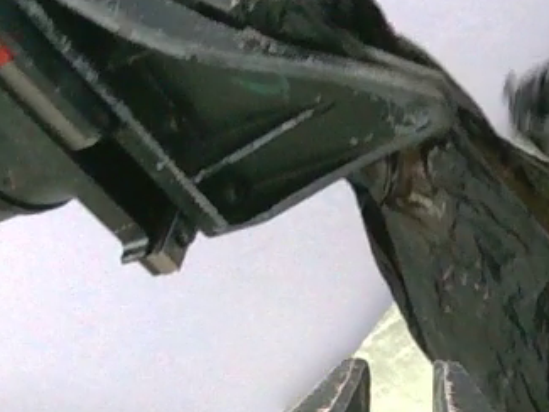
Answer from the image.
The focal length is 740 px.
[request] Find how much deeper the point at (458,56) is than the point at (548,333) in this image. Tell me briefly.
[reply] Measured from the camera, the point at (458,56) sits behind the point at (548,333) by 21.8 inches.
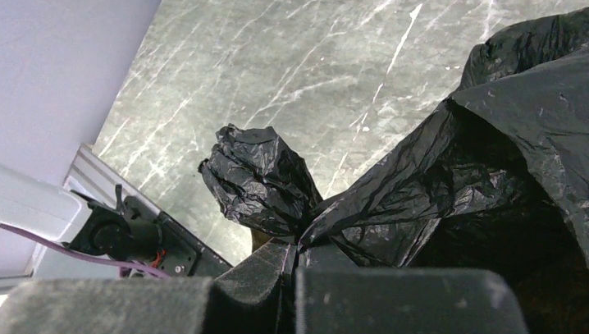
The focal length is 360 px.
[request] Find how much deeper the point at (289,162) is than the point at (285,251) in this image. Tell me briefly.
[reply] Measured from the camera, the point at (289,162) sits behind the point at (285,251) by 1.0 inches.
